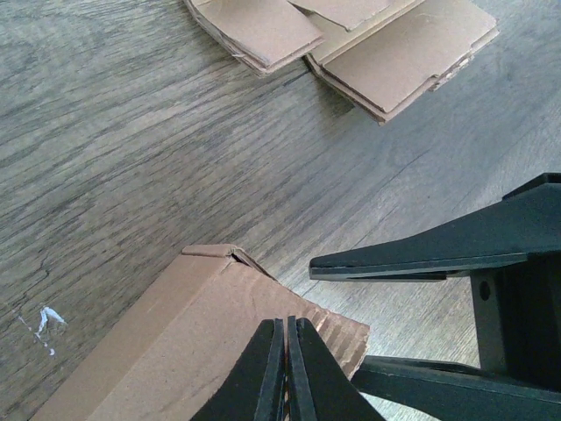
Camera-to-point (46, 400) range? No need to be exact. 6 inches
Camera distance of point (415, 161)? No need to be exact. 11 inches
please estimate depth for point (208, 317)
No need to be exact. 4 inches
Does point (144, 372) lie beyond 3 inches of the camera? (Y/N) Y
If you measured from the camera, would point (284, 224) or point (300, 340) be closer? point (300, 340)
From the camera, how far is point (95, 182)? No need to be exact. 7 inches
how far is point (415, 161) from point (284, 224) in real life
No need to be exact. 5 inches
